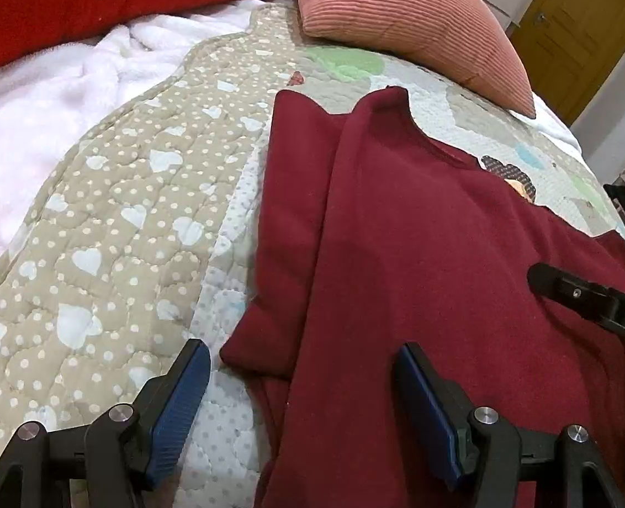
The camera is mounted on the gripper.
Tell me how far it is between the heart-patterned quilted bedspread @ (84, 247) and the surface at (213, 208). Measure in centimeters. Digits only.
6.2

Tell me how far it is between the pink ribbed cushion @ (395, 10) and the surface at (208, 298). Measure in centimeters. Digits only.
36.4

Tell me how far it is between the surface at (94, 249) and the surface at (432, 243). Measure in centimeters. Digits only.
14.8

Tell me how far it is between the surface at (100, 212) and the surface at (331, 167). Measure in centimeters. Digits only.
10.8

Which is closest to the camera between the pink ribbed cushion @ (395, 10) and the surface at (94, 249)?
surface at (94, 249)

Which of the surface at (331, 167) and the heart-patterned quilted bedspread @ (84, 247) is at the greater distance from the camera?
surface at (331, 167)

